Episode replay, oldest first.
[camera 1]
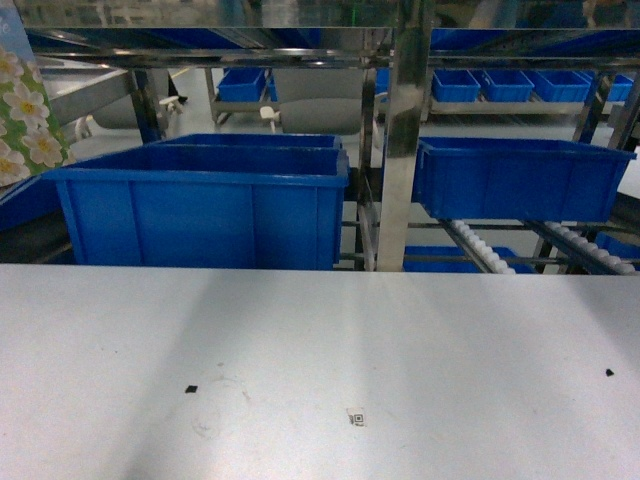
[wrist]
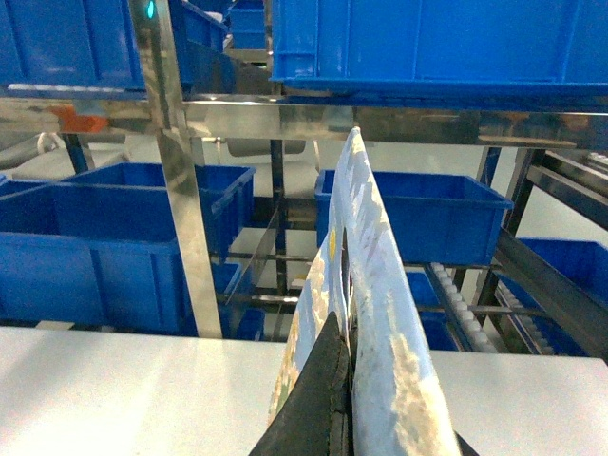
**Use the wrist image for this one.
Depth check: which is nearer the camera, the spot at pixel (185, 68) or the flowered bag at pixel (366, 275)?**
The flowered bag at pixel (366, 275)

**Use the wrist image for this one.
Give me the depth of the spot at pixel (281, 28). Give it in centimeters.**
35.2 cm

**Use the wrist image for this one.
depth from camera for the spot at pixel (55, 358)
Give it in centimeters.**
53.5 cm

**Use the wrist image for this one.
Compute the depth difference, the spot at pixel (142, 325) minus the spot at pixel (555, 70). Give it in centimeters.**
29.6 cm

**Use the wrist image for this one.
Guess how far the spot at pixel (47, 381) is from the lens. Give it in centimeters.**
50.5 cm

